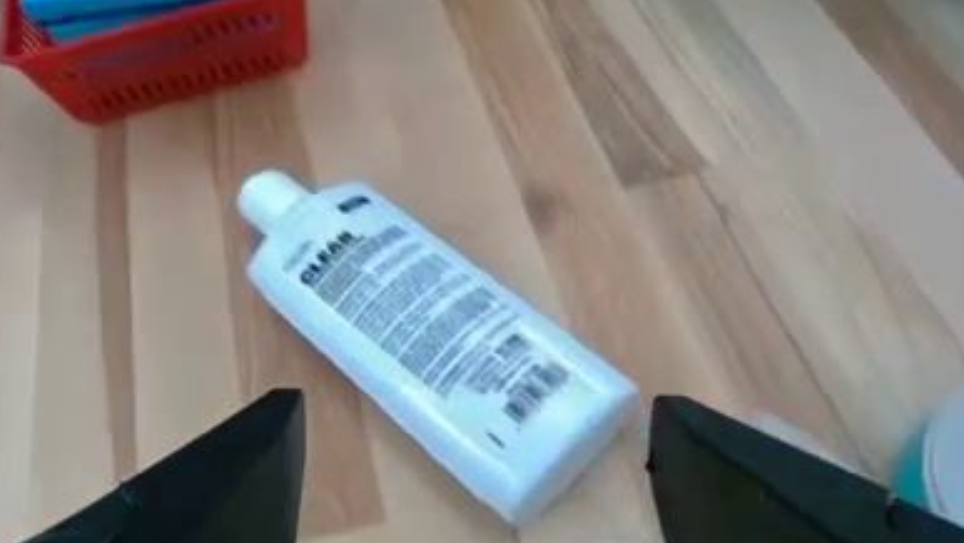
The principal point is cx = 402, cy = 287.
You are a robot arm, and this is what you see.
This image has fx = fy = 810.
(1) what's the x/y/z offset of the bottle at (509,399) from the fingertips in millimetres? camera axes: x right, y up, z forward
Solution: (25, -18, 159)
